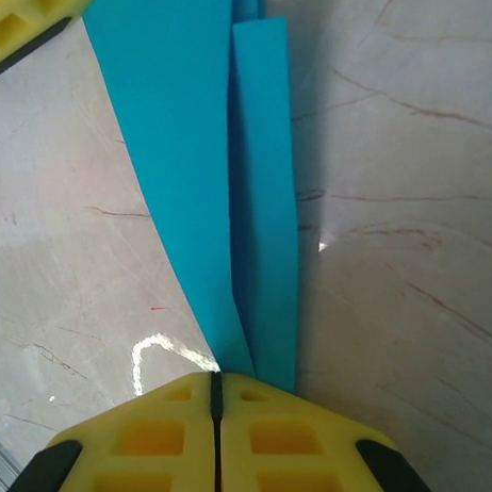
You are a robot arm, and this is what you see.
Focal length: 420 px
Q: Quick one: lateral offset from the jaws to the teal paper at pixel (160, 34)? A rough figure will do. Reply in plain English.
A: The lateral shift required before the jaws line up with the teal paper at pixel (160, 34) is 1 cm to the left.
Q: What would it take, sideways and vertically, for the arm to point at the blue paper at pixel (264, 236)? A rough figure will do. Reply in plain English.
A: For a straight-on approach to the blue paper at pixel (264, 236), shift the end effector 1 cm to the right and 4 cm up.
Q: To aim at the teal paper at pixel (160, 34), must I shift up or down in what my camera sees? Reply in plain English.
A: For pointing at the teal paper at pixel (160, 34), the required shift in the wrist image is up.
